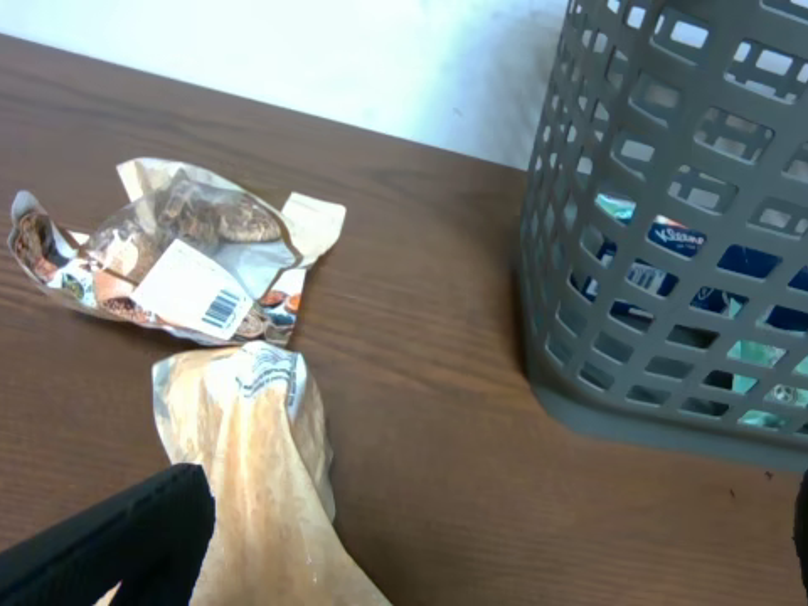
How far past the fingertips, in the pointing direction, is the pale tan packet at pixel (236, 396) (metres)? around 0.108 m
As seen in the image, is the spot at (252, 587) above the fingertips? no
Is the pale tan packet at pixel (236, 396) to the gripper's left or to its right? left
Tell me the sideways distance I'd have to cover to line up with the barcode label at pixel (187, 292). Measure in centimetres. 14.1 cm left
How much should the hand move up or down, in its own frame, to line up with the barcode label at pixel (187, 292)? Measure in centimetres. 4.2 cm down
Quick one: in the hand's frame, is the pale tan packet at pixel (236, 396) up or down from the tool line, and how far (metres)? 0.057 m down
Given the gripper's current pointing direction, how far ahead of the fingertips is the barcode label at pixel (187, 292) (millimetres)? around 176 mm
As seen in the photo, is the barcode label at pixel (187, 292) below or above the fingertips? above
